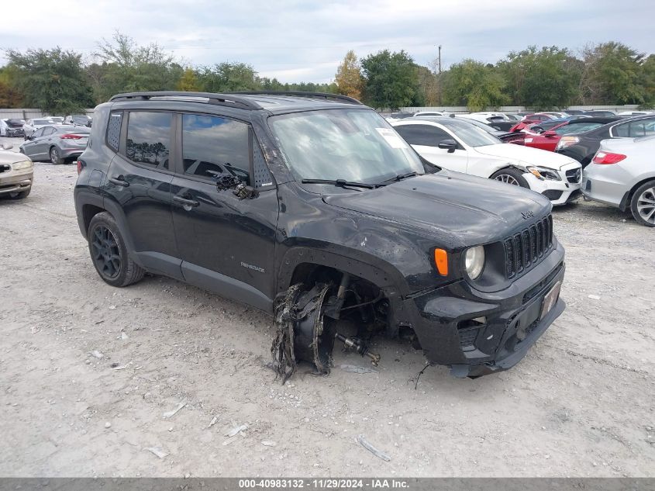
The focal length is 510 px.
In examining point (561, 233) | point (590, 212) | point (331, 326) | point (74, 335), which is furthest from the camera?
point (590, 212)

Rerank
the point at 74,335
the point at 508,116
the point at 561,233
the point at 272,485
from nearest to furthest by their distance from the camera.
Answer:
the point at 272,485
the point at 74,335
the point at 561,233
the point at 508,116

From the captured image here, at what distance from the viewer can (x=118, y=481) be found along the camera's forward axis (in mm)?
2762

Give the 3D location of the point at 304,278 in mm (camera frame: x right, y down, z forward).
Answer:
(-168, 241, 3715)

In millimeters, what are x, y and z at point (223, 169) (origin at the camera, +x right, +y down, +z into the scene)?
(-819, -599, 4051)

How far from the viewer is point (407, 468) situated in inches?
111

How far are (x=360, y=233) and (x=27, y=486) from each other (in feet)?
7.60

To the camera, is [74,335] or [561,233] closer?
[74,335]

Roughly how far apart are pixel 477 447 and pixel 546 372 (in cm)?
109

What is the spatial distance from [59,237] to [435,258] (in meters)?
6.57

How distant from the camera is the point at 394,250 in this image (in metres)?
3.14

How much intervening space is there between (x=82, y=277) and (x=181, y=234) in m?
2.24

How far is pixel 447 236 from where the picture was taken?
3.07 meters

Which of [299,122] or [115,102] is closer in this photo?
[299,122]

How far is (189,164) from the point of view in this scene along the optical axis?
4.30 meters

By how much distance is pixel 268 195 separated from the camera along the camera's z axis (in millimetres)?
3730

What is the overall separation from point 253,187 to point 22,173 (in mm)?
8519

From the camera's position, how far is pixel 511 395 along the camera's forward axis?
137 inches

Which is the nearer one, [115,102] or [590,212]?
[115,102]

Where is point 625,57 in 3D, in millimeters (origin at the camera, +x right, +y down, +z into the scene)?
(31176, -19728, 53812)

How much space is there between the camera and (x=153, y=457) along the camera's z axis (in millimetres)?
2939

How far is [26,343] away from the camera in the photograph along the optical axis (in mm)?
4320

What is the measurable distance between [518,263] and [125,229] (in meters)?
3.59
